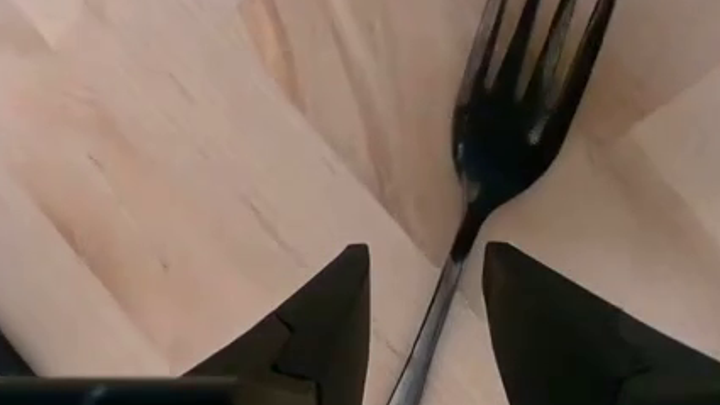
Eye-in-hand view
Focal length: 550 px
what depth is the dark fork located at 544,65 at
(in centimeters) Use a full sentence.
The camera sees the dark fork located at 544,65 at a depth of 10.8 cm.
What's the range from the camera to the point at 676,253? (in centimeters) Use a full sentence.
By my estimate, the point at 676,253 is 11.0 cm from the camera.
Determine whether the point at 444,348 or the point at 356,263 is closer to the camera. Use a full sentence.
Looking at the point at 444,348 and the point at 356,263, what sits nearer the lens is the point at 356,263.
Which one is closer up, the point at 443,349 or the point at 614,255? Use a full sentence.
The nearer to the camera, of the point at 443,349 and the point at 614,255, is the point at 614,255.
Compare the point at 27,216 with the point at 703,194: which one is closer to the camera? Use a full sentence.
Out of the point at 27,216 and the point at 703,194, closest to the camera is the point at 703,194.
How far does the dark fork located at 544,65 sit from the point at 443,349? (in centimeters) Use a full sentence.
The Euclidean distance from the point at 443,349 to the dark fork located at 544,65 measures 7.2 cm.
